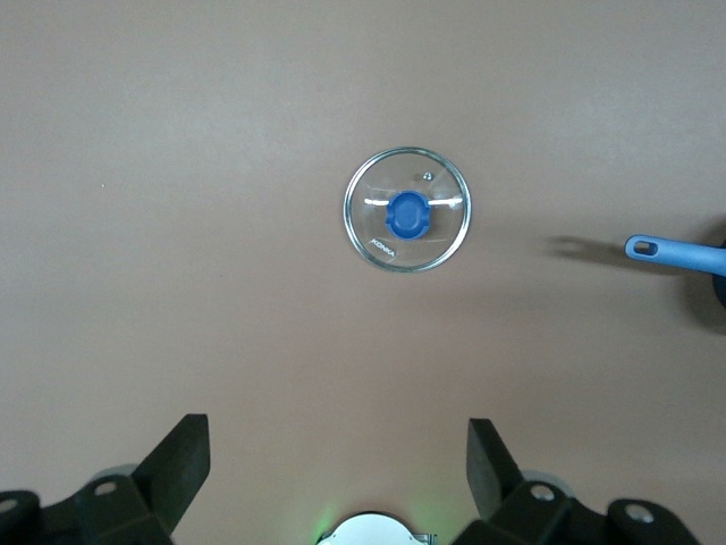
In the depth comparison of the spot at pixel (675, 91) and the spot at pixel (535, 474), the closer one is the spot at pixel (675, 91).
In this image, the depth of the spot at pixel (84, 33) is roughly 56.5 cm.
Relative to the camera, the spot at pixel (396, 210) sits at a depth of 55.4 cm.
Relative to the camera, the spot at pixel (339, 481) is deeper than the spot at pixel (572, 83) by 14.9 cm.
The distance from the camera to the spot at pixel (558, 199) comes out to 59.5 cm.
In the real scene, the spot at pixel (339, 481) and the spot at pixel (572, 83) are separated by 67.3 cm, point to point.
